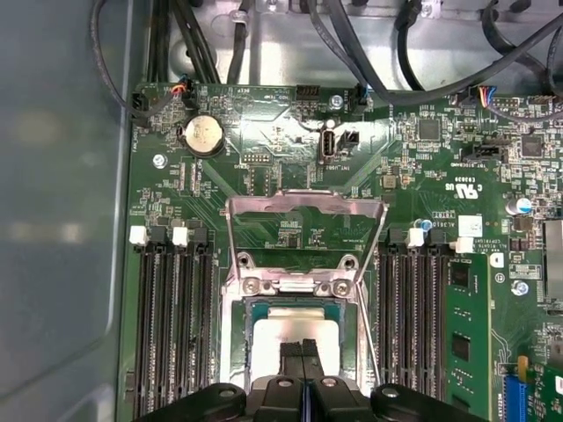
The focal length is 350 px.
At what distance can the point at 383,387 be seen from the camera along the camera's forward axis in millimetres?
106

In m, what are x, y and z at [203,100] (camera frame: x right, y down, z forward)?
(-0.042, -0.062, 0.190)

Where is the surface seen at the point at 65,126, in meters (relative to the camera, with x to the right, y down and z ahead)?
(-0.081, -0.033, 0.130)

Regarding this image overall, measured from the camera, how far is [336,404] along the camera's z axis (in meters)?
0.09

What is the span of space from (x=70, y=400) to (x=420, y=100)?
216 millimetres

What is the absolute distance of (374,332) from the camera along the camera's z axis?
7.08 inches

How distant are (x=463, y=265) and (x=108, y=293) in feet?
0.57

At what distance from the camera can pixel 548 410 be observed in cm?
15.9

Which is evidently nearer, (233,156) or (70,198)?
(70,198)

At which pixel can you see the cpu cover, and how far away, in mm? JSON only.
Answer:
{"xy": [305, 203], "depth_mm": 181}

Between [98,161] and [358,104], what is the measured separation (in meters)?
0.13

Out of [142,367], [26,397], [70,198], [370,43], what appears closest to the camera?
[26,397]

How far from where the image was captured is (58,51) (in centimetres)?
12.5

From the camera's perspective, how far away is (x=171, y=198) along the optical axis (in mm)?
186

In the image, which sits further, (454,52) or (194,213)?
(454,52)

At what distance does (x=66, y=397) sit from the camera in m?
0.14

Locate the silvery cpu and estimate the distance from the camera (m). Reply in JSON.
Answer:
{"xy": [296, 329], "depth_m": 0.173}

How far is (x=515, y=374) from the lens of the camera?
182 millimetres
